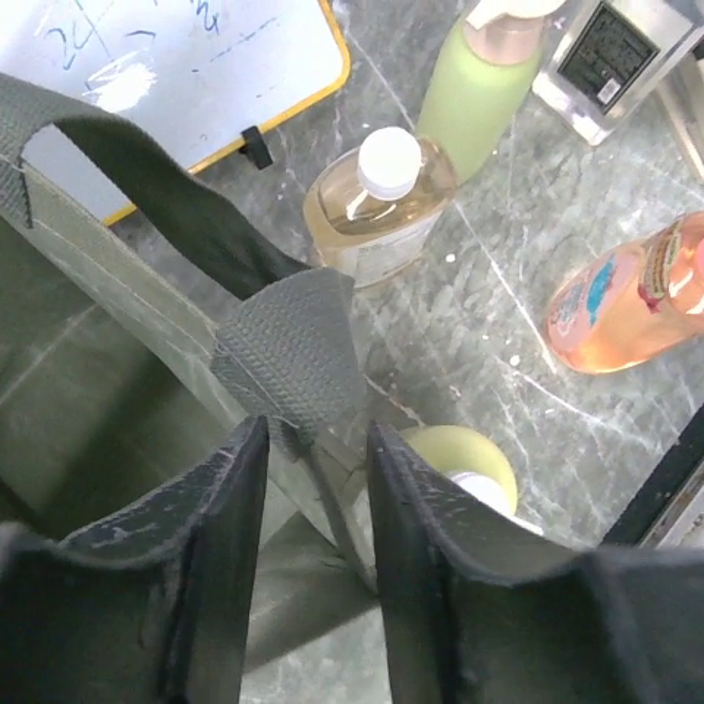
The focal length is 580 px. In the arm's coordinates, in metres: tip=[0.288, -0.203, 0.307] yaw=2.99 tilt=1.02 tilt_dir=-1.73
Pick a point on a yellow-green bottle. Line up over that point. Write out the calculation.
Yellow-green bottle: at (487, 66)
Going straight down, the gripper lands at: (325, 428)
Error right in the picture ≈ 0.092 m
Error up in the picture ≈ 0.212 m
Picture right, in the arm's axes = (cos(yaw), sin(yaw)) = (cos(2.99), sin(2.99)) = (-0.989, 0.151)
Picture up, in the arm's axes = (-sin(yaw), cos(yaw)) = (-0.151, -0.989)
Move = error right × picture right + error up × picture up = 0.092 × (-0.989, 0.151) + 0.212 × (-0.151, -0.989) = (-0.123, -0.196) m
Target = tip + move = (0.288, -0.203) + (-0.123, -0.196) = (0.165, -0.399) m
Length of the move = √((-0.123)² + (-0.196)²) = 0.231 m
Lined up before the move (within 0.02 m)? 0.231 ≥ 0.02, so no
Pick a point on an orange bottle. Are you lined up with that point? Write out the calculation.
Orange bottle: at (663, 289)
Going straight down, the gripper lands at: (325, 428)
Error right in the picture ≈ 0.169 m
Error up in the picture ≈ 0.073 m
Picture right, in the arm's axes = (cos(yaw), sin(yaw)) = (cos(2.99), sin(2.99)) = (-0.989, 0.151)
Picture up, in the arm's axes = (-sin(yaw), cos(yaw)) = (-0.151, -0.989)
Move = error right × picture right + error up × picture up = 0.169 × (-0.989, 0.151) + 0.073 × (-0.151, -0.989) = (-0.178, -0.047) m
Target = tip + move = (0.288, -0.203) + (-0.178, -0.047) = (0.110, -0.250) m
Length of the move = √((-0.178)² + (-0.047)²) = 0.184 m
Lined up (within 0.02 m)? 0.184 ≥ 0.02, so no
